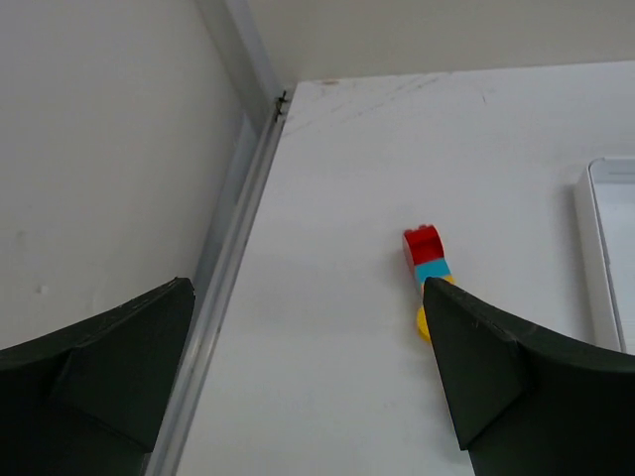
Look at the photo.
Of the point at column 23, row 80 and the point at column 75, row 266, the point at column 75, row 266 is lower.
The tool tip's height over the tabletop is 27.0 cm.
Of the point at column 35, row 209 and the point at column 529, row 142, the point at column 35, row 209 is higher.
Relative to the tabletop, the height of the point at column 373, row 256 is 0.0 cm.
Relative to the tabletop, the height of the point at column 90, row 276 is 11.7 cm.
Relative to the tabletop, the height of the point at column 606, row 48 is 2.0 cm.
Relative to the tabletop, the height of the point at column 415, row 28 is 7.3 cm.
